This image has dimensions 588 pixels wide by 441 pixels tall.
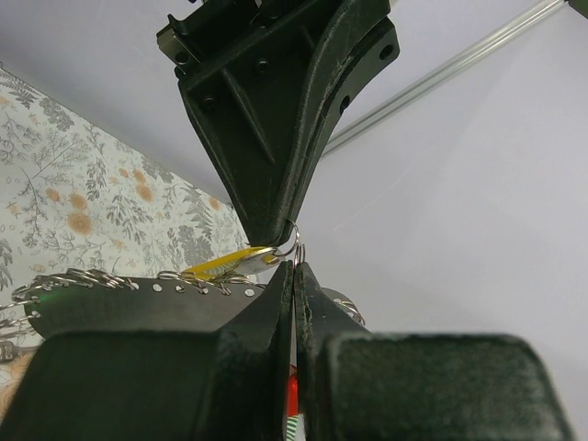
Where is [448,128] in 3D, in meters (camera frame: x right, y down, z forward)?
(0.357, -0.227, 0.842)

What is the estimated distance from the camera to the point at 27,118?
564 mm

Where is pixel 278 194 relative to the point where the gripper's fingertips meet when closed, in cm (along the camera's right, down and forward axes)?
(-0.7, -3.1, 0.3)

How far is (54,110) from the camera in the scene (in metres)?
0.621

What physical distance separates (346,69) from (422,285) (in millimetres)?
658

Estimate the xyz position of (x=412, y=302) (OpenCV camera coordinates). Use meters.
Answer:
(0.240, 0.162, 0.743)

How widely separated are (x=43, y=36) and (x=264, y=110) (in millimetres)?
674

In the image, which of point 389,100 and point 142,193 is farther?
point 389,100

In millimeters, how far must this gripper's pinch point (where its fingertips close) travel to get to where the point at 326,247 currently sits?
755

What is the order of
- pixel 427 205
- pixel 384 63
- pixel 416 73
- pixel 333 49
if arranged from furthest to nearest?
pixel 416 73, pixel 427 205, pixel 384 63, pixel 333 49

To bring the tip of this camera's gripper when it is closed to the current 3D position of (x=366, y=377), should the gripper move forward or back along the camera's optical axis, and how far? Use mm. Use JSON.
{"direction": "back", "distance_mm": 118}

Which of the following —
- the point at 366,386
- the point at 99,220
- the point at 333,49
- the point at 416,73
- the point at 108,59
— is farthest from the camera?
the point at 416,73

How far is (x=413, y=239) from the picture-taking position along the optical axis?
0.792m

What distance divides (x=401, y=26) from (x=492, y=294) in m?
0.590

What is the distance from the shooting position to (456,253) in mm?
736

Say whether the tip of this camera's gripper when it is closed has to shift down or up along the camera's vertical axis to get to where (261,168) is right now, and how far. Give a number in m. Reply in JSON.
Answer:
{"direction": "up", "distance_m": 0.043}

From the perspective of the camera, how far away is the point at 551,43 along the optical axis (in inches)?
31.07

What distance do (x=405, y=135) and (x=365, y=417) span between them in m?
0.937

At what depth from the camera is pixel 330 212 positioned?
3.062 feet

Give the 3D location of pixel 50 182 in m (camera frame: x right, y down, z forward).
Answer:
(-0.376, -0.064, 0.541)

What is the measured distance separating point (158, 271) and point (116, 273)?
0.296ft

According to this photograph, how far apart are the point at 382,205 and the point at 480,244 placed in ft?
0.770

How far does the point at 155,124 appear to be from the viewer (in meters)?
0.809

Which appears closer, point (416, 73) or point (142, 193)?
point (142, 193)

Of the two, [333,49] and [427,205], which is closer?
[333,49]

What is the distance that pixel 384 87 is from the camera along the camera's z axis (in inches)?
35.31

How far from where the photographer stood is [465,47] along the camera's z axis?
33.96 inches
